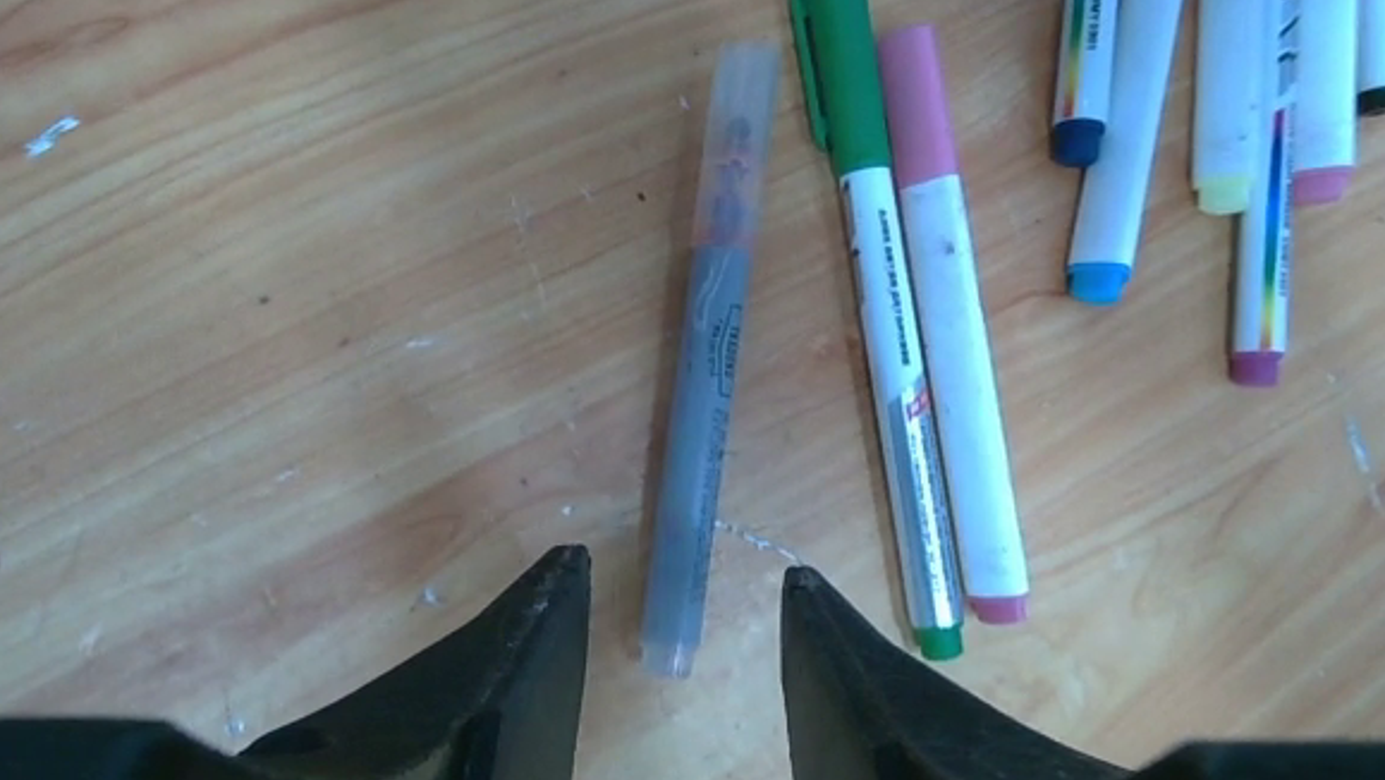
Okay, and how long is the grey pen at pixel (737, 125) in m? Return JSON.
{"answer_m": 0.120}

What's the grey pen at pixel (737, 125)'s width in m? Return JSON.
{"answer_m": 0.011}

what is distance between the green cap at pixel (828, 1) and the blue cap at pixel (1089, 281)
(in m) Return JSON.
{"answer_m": 0.080}

